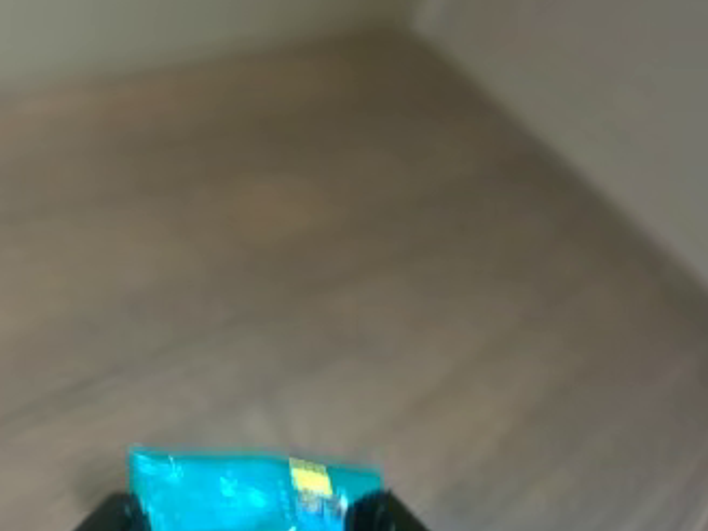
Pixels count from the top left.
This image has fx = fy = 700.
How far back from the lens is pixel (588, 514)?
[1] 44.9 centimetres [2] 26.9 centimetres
1
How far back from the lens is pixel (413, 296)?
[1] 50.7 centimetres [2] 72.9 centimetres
1
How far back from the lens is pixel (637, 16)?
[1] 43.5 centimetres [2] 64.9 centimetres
2
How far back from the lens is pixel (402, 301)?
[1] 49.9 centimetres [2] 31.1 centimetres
1
